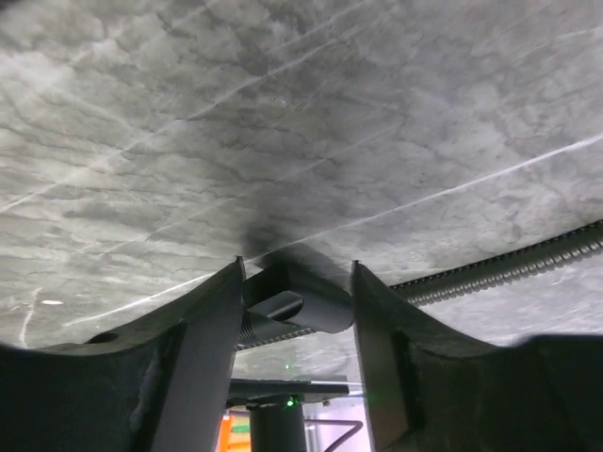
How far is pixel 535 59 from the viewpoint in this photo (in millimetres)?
92

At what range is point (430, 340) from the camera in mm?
73

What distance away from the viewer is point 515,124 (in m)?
0.111

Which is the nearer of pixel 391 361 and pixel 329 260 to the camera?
pixel 391 361

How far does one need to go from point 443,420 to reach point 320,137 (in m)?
0.076

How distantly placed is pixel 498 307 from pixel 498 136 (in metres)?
0.201

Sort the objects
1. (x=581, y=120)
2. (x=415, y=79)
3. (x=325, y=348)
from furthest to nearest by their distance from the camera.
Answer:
(x=325, y=348)
(x=581, y=120)
(x=415, y=79)

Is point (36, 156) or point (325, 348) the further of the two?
point (325, 348)

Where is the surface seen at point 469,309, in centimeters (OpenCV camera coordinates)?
(11.6, 6.2, 26.6)

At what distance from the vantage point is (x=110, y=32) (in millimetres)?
73

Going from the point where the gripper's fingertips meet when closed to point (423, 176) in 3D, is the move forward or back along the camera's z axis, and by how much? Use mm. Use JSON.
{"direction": "back", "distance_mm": 23}

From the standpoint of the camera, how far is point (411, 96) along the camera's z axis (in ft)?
0.317

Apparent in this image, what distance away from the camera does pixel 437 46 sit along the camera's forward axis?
0.085 metres

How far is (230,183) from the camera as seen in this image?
11.7cm

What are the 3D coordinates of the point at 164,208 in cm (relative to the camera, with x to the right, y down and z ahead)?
(-4.8, -0.5, 12.3)

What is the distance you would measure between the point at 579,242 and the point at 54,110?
213mm

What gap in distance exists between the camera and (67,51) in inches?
2.96

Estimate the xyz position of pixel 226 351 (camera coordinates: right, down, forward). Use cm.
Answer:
(-2.7, 4.1, 12.0)

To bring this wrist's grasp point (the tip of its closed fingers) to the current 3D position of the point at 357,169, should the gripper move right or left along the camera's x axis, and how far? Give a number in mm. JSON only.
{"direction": "right", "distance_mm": 21}

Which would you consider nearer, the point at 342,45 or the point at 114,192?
the point at 342,45

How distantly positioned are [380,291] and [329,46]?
6.7cm

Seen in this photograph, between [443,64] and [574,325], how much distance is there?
15.10 inches

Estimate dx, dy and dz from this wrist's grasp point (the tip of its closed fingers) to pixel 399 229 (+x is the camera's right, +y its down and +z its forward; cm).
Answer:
(4.3, -1.6, 0.6)

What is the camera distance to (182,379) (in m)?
0.080

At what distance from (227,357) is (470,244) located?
0.402ft

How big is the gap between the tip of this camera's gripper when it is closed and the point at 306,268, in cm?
2.6

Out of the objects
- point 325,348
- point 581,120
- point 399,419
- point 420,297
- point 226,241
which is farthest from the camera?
point 325,348
